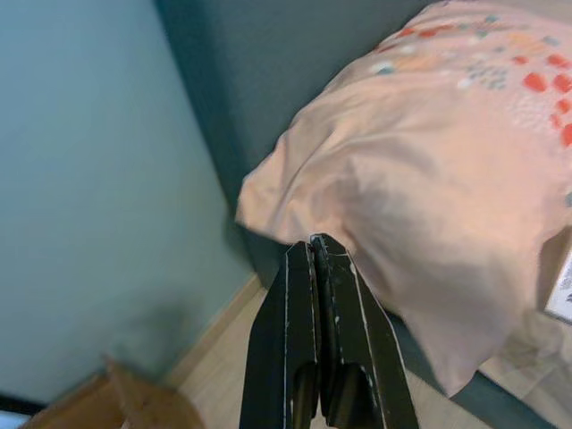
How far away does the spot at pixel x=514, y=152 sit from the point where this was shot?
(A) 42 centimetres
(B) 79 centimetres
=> A
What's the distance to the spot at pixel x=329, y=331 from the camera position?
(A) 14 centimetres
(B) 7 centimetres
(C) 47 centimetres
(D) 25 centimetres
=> B
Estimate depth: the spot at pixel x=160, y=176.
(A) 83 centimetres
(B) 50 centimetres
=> B
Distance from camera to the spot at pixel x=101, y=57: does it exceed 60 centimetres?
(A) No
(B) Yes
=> A
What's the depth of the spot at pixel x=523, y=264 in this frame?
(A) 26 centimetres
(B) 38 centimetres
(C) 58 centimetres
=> B
